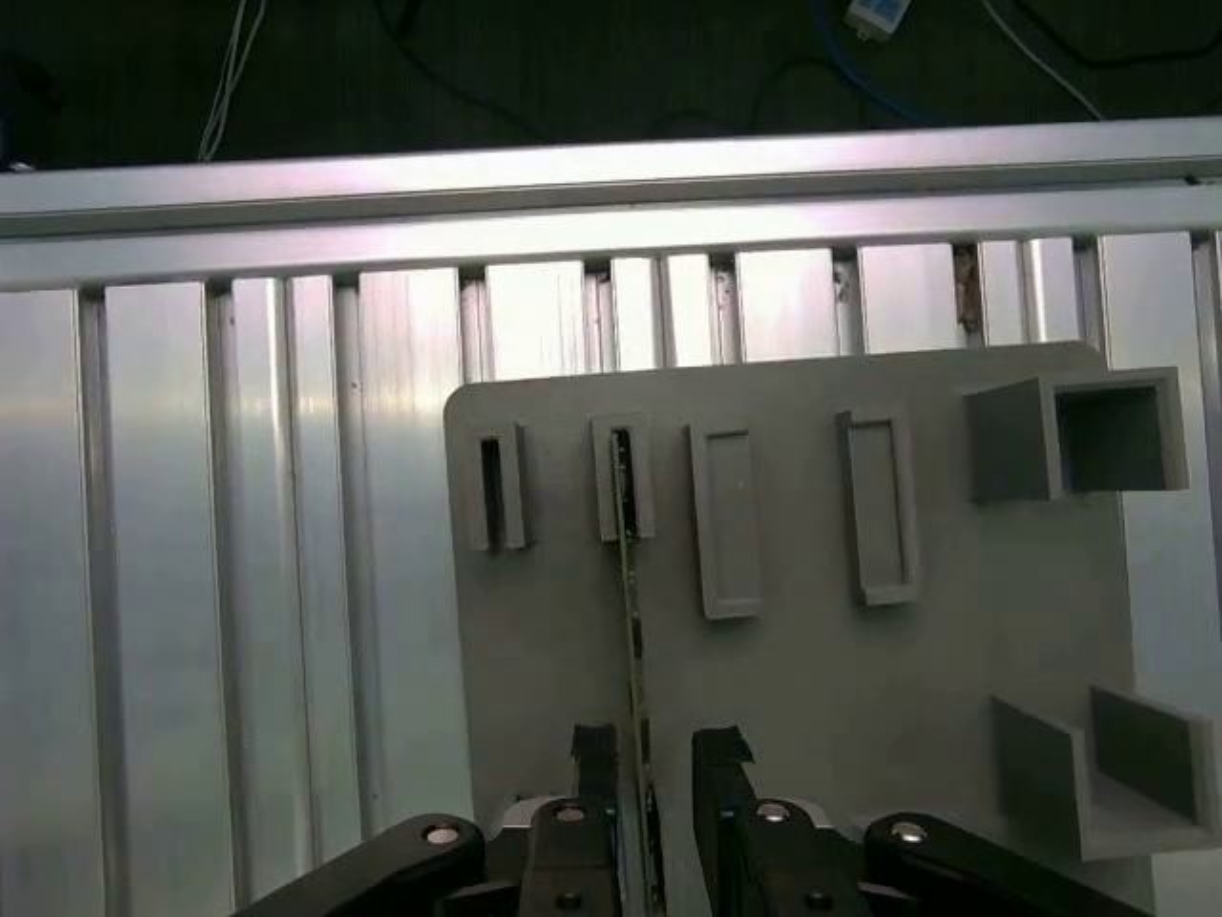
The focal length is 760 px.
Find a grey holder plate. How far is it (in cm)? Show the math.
Position in the image: (842, 606)
Edges: (465, 664), (1128, 620)
Span in the image = sqrt((1128 - 465)**2 + (664 - 620)**2) = 664 px
Actual span ~ 20.7 cm
Distance from the camera = focal length * actual span / span in the image = 760 * 20.7 / 664 = 23.7 cm
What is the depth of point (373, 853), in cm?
9.7
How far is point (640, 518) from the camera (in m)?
0.209
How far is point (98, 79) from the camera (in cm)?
108.8
